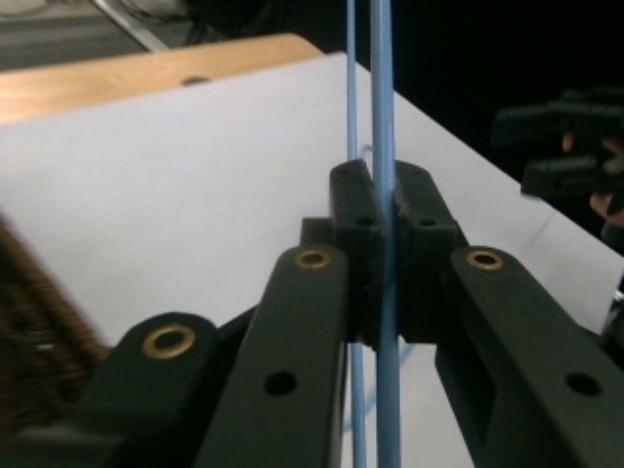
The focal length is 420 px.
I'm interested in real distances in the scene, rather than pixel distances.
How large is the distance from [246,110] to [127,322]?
0.930 feet

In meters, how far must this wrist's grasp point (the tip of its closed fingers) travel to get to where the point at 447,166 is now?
0.458

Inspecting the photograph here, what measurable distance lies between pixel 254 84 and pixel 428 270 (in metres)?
0.486

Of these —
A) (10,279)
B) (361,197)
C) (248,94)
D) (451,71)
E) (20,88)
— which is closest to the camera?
(361,197)

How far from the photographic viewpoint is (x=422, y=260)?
0.086 m

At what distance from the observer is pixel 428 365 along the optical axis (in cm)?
33.0

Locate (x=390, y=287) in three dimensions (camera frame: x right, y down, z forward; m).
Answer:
(0.018, 0.012, 0.092)

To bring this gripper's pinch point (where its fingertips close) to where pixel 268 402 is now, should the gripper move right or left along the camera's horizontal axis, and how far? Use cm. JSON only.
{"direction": "left", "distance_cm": 1.9}

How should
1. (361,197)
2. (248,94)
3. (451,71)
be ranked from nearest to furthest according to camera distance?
(361,197), (248,94), (451,71)

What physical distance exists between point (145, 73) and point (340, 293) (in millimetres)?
523

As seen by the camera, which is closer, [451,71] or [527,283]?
[527,283]

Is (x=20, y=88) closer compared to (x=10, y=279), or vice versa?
(x=10, y=279)

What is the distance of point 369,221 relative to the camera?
9.0 centimetres

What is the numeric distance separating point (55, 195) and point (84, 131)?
0.081 meters

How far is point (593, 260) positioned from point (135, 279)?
50.0 cm

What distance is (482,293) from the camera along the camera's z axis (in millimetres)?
69

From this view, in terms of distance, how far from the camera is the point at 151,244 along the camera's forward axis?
33.3 centimetres

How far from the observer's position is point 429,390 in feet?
1.037

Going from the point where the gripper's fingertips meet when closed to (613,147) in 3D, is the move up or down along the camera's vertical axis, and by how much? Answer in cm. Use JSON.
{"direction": "up", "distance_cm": 5.7}

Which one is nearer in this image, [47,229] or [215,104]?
[47,229]

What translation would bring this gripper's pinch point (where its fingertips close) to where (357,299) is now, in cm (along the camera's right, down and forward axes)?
(-0.4, 1.8, -1.8)

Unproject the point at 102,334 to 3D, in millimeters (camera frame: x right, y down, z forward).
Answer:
(-132, 64, 279)

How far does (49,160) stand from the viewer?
358mm

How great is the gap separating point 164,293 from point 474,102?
0.951 metres

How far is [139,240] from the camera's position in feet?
1.091

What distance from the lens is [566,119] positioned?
0.940ft

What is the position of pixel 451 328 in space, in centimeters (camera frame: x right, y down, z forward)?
(2.7, 1.9, 8.1)
